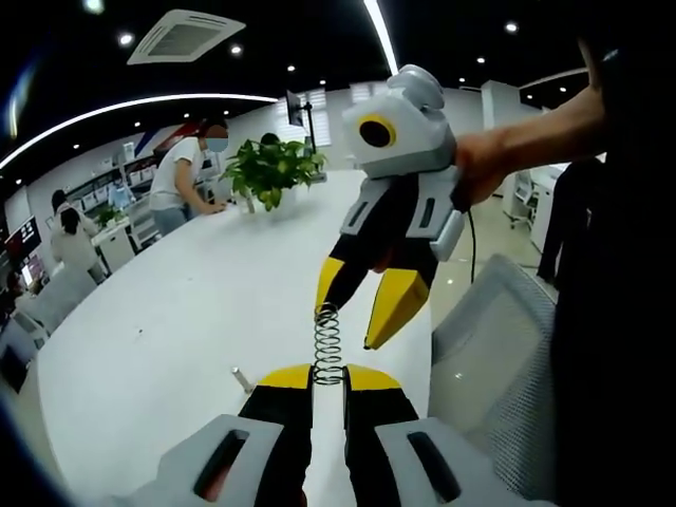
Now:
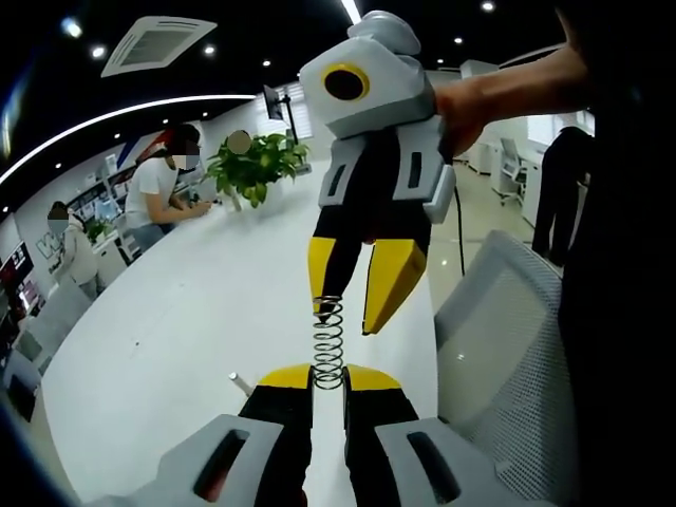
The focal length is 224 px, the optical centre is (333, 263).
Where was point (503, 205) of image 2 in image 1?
[513, 228]
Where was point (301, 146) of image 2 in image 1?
[319, 155]
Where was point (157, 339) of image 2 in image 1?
[161, 328]
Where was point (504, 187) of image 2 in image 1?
[515, 210]
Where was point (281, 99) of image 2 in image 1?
[302, 106]
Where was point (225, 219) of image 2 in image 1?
[238, 219]
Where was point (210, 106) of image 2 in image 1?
[232, 105]
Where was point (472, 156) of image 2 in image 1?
hidden
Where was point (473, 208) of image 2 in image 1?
[481, 230]
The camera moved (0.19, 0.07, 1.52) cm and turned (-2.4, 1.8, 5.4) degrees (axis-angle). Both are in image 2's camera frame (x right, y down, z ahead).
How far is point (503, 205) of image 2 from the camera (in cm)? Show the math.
Match in image 1: (513, 228)
Lens distortion: too large to triangulate
Depth by eye ≈ 246.6 cm
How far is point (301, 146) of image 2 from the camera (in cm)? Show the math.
Match in image 1: (319, 155)
Lens distortion: too large to triangulate
Depth by eye ≈ 73.8 cm
